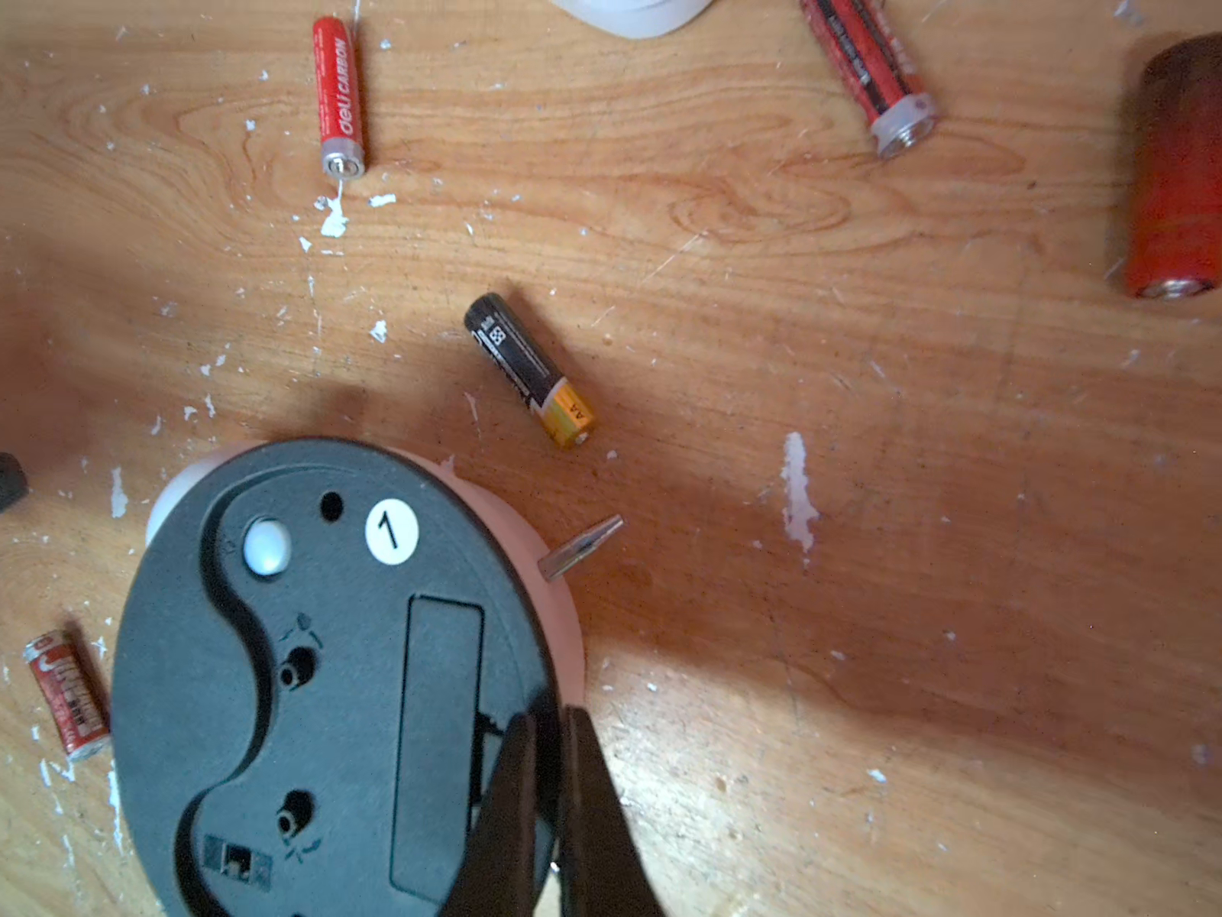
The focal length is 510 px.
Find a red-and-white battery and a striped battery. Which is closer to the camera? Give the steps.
Red-and-white battery: at (68, 693), depth ≈ 20.1 cm
Striped battery: at (866, 70), depth ≈ 12.4 cm
Comparison: 12.4 < 20.1
Closer: striped battery
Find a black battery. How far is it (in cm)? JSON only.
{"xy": [530, 368], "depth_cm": 14.5}
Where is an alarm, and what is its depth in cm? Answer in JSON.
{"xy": [308, 674], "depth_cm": 11.0}
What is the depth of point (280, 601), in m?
0.114
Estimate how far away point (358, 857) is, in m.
0.105
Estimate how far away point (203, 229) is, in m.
0.205
